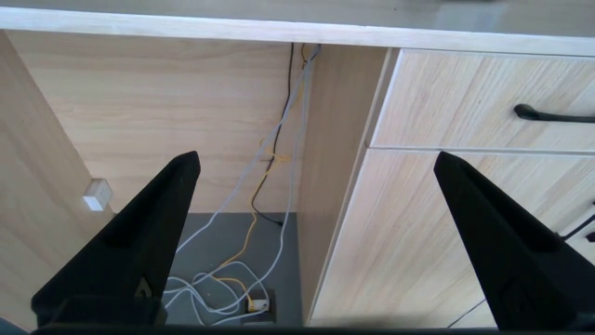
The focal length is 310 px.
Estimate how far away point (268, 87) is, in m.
0.869
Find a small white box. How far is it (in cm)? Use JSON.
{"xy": [98, 194], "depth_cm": 108.6}
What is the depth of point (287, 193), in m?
1.219
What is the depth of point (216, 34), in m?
0.278
